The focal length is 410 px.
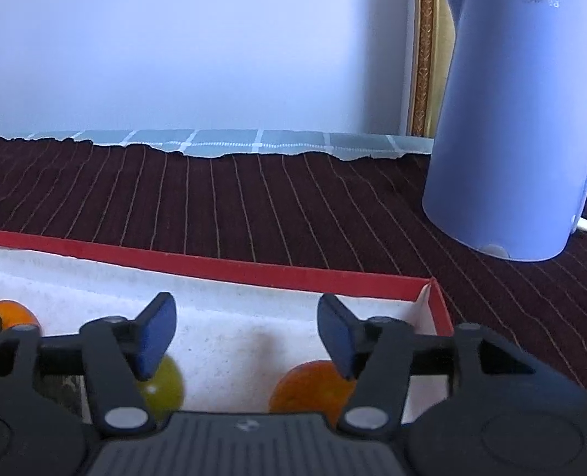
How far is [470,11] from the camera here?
10.28 inches

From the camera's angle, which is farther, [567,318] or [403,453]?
[567,318]

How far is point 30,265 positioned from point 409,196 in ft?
1.087

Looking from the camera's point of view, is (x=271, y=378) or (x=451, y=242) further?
(x=451, y=242)

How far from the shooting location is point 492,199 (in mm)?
290

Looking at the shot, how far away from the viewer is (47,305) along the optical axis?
220 millimetres

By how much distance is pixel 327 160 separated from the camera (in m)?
0.441

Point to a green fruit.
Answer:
[165,382]

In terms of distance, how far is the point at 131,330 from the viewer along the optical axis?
9.2 centimetres

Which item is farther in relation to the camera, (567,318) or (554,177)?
(554,177)

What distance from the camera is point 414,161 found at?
44.7 cm

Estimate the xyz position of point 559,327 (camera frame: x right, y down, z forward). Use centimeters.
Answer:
(17.8, 6.3, 22.6)

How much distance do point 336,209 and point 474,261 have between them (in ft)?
0.419

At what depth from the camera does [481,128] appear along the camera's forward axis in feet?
0.924

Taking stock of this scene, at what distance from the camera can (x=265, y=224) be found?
1.085ft

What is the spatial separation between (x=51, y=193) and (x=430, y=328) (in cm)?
36.4

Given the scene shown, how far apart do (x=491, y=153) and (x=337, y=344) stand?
240 mm

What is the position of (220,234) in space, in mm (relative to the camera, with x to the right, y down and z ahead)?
(-57, -2, 314)
